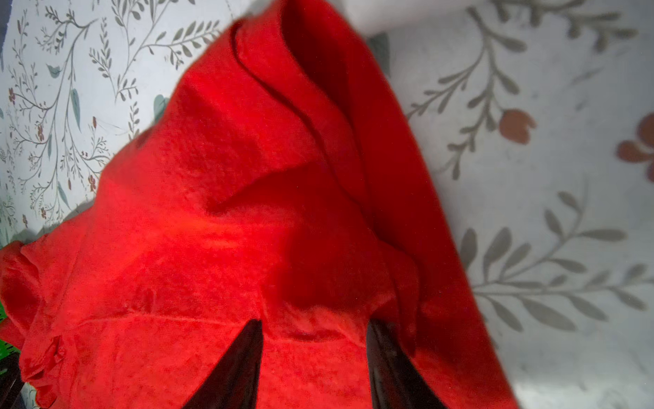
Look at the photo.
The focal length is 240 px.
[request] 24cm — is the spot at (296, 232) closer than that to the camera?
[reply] Yes
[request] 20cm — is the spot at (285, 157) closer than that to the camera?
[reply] Yes
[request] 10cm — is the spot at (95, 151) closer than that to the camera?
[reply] No
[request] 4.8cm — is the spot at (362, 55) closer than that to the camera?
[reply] No
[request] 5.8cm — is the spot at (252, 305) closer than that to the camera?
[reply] No
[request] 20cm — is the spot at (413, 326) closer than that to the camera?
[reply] Yes
